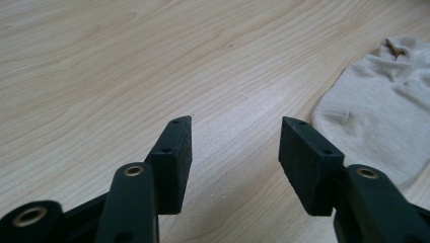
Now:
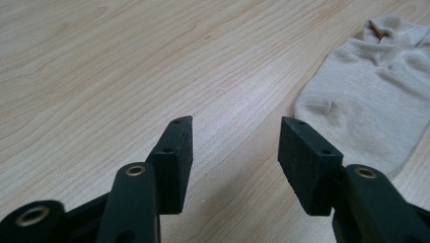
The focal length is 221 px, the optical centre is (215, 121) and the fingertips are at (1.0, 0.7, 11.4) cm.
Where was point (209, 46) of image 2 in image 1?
[232, 54]
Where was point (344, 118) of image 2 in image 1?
[360, 129]
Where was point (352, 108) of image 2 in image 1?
[368, 120]
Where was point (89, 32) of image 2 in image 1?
[120, 35]
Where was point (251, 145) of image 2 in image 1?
[270, 148]
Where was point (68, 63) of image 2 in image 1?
[100, 61]
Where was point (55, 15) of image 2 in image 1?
[89, 18]
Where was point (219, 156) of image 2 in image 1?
[240, 156]
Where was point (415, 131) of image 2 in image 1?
[429, 145]
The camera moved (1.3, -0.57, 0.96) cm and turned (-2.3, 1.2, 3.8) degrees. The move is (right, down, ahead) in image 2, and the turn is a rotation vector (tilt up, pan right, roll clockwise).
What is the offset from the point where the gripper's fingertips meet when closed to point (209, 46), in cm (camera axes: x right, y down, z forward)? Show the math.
Same point in image 1: (232, 54)
Lens distortion: small
With the camera's turn undone = (232, 54) rotated by (2.3, -1.2, -3.8) degrees = (223, 43)
Disparity in x = 223 - 209 = 14 px
Pixels from centre = 223 - 215 = 8 px
Depth = (focal length * move right - pixels from centre * move ahead) / disparity = (221 * 1.3 - 8 * 0.96) / 14 = (287.3 - 7.68) / 14 = 279.62 / 14 = 20.0 cm
Right of the camera = (x - centre x) * depth / focal length = (209 - 215) * 20.0 / 221 = -0.5 cm
Down from the camera = (y - centre y) * depth / focal length = (46 - 121) * 20.0 / 221 = -6.8 cm
Offset = (right, down, depth) - fingertips = (-0.5, -6.8, 20.0) - (1.0, 0.7, 11.4) = (-1.5, -7.5, 8.6) cm
Would closing now pinch that exact spot? no
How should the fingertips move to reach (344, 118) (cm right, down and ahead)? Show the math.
Same point in image 1: (360, 129)
Lens distortion: small
With the camera's turn undone = (360, 129) rotated by (2.3, -1.2, -3.8) degrees = (353, 111)
Disparity in x = 353 - 344 = 9 px, too small to triangulate
Depth by eye: about 15.1 cm
Right of the camera = (x - centre x) * depth / focal length = (344 - 215) * 15.1 / 221 = 8.8 cm
Down from the camera = (y - centre y) * depth / focal length = (118 - 121) * 15.1 / 221 = -0.2 cm
Offset = (right, down, depth) - fingertips = (8.8, -0.2, 15.1) - (1.0, 0.7, 11.4) = (7.8, -0.9, 3.7) cm
Would closing now pinch that exact spot? no
